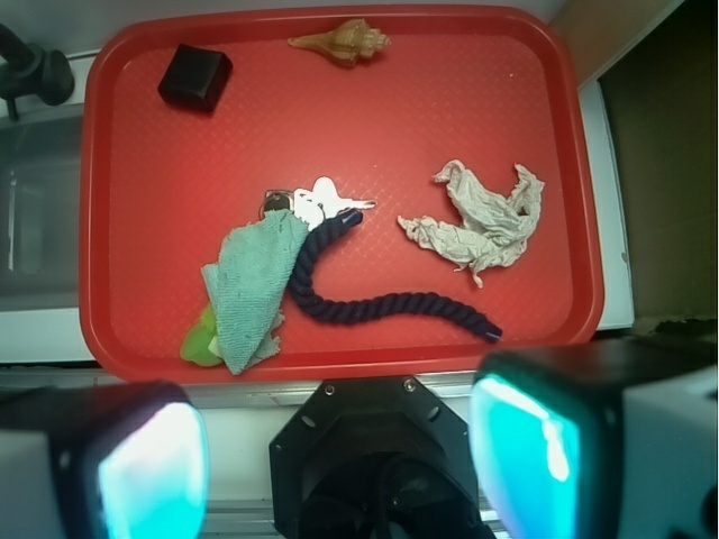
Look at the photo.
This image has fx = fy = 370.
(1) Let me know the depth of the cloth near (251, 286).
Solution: 25.2 centimetres.
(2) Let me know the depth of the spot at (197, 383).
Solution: 26.8 centimetres.
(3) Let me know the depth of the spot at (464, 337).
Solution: 28.3 centimetres.
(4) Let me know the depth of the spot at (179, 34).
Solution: 29.9 centimetres.
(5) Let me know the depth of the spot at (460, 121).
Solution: 30.6 centimetres.
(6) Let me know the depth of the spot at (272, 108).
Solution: 30.2 centimetres.
